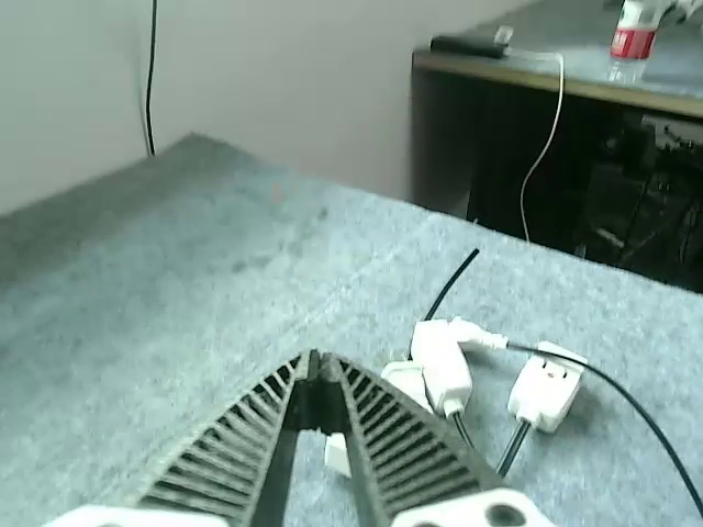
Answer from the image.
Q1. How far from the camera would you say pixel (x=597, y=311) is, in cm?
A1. 35.7 cm

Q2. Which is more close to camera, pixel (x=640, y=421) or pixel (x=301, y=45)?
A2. pixel (x=640, y=421)

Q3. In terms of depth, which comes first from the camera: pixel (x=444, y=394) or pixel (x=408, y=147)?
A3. pixel (x=444, y=394)

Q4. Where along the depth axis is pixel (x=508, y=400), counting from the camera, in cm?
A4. 29.2 cm

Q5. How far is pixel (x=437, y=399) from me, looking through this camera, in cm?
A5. 26.7 cm

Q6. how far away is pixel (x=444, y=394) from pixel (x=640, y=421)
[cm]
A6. 11.7 cm

